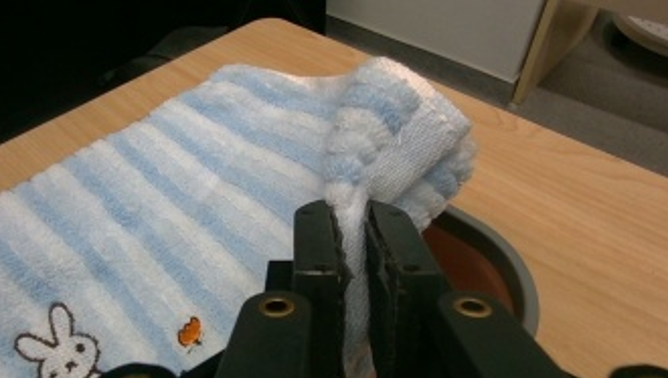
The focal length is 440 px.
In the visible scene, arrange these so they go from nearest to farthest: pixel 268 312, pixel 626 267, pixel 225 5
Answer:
1. pixel 268 312
2. pixel 626 267
3. pixel 225 5

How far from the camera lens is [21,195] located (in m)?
0.144

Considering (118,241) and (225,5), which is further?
(225,5)

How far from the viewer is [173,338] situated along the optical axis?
10.6 centimetres

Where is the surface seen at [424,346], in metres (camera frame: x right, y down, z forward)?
(0.016, 0.028, 0.077)

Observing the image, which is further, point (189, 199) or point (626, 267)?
point (626, 267)

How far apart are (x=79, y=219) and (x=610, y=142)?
4.561 ft

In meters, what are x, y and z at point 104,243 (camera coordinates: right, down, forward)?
(-0.072, 0.017, 0.132)

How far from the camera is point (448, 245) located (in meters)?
0.179

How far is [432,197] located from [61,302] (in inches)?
4.38

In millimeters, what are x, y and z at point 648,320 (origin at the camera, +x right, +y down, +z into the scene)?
(167, 70, 239)

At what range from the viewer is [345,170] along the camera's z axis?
120 millimetres

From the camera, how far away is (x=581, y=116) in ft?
4.339

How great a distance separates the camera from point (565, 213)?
29.2 cm

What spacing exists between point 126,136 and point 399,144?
10.8cm

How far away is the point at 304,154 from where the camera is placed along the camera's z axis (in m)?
0.151

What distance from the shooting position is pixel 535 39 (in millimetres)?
1225

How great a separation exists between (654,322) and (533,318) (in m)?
0.147

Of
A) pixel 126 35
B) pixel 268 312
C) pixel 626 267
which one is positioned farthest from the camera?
pixel 126 35

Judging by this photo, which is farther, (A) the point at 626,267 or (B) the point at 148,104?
(B) the point at 148,104

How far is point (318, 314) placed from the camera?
7.7 centimetres

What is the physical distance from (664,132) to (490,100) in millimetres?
464

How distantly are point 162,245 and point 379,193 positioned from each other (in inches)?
2.64
